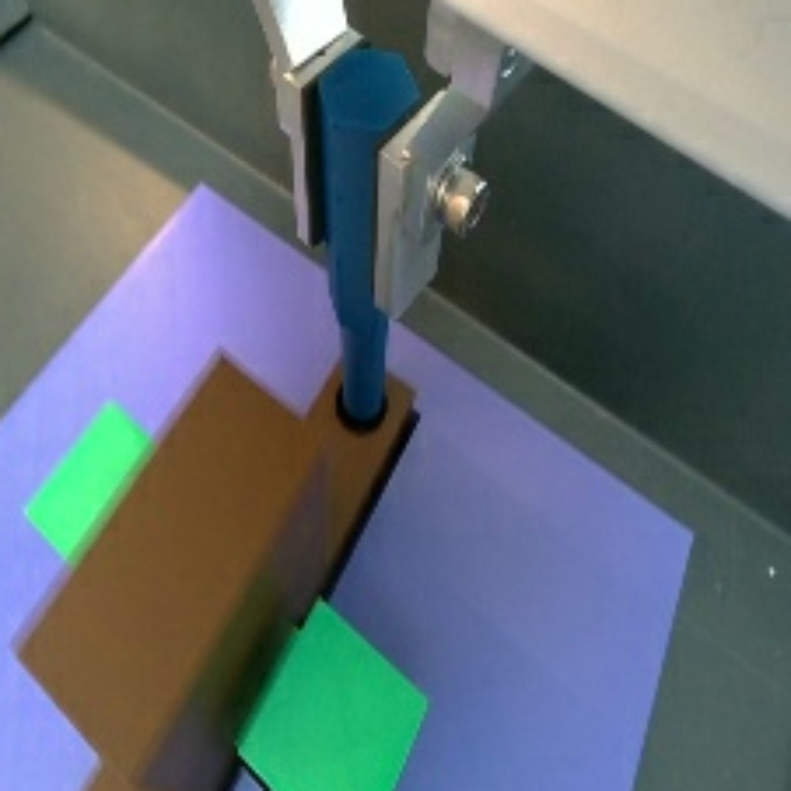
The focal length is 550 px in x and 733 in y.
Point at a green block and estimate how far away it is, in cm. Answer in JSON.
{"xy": [334, 726], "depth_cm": 11.6}
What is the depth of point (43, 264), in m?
0.302
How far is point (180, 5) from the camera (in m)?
0.305
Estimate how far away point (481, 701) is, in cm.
16.8
